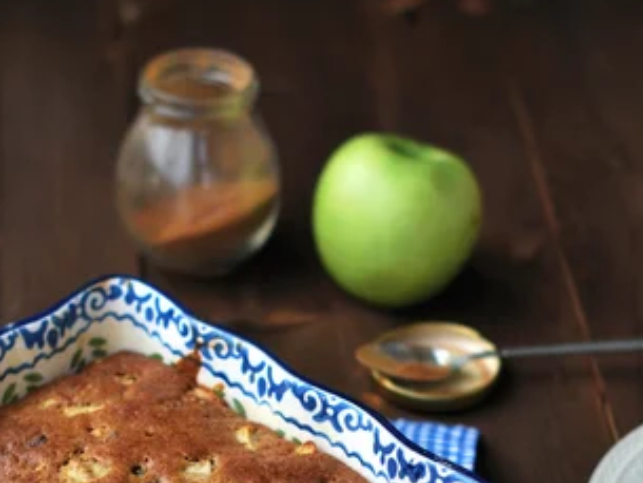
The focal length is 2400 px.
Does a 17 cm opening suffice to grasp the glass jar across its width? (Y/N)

Y.

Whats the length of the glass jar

Roughly 9.9 cm.

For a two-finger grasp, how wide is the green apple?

Roughly 7.4 cm.

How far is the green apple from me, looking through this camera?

Roughly 102.5 cm.

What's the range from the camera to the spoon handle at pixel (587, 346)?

Roughly 102.6 cm.

